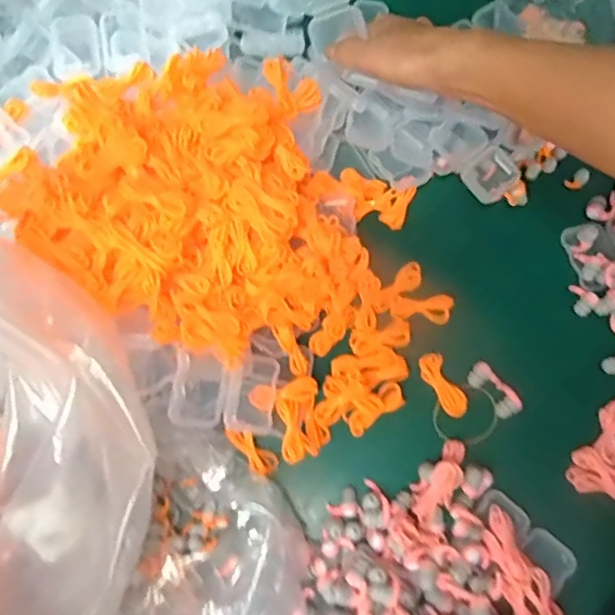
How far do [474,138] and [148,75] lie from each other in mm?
271

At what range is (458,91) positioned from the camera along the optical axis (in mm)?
415

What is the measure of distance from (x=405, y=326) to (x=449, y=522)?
15.0 centimetres

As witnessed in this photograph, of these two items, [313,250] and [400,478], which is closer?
[313,250]

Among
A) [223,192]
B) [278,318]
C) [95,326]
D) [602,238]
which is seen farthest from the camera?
[602,238]

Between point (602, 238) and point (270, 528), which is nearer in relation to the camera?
point (270, 528)

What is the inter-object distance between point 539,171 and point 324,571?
0.37m

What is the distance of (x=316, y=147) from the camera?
0.47m

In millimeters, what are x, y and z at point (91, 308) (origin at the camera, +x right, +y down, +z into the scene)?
(-129, 1, 348)

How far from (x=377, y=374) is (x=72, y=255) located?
23.6 cm

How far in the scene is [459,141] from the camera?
19.52 inches

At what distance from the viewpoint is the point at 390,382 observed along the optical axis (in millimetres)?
448

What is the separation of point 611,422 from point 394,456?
292 millimetres

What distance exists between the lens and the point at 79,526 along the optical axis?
0.31 metres

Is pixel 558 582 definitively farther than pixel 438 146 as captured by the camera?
No

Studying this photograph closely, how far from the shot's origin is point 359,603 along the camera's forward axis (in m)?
0.38

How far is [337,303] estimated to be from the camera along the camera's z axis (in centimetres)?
45.7

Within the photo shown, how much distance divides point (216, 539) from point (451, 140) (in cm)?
37.3

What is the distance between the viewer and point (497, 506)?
0.42 meters

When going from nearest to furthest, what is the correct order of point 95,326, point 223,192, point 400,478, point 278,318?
point 95,326, point 223,192, point 278,318, point 400,478

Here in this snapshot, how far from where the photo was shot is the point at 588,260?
0.48 metres

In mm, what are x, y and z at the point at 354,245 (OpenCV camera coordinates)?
(36, -48, 448)

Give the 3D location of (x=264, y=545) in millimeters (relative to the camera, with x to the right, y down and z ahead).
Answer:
(-28, 153, 370)
